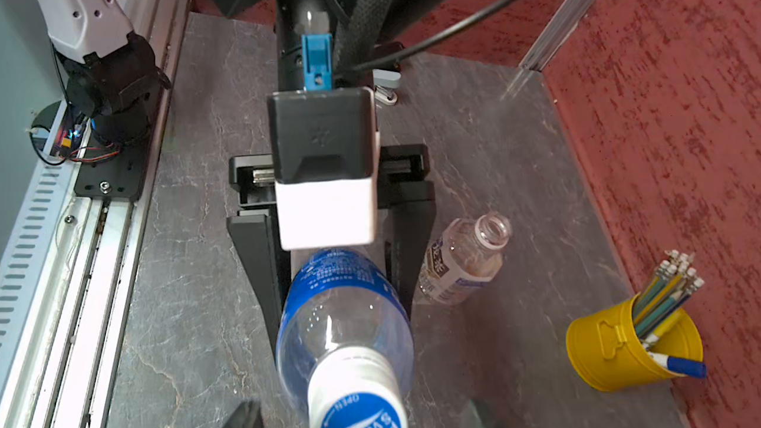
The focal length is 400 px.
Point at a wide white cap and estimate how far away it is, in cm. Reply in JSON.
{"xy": [359, 418], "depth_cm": 11.2}
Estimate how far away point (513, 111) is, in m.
0.77
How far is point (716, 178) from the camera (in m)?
0.54
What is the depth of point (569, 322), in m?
0.57
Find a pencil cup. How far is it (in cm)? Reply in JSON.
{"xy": [610, 359], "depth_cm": 47.5}
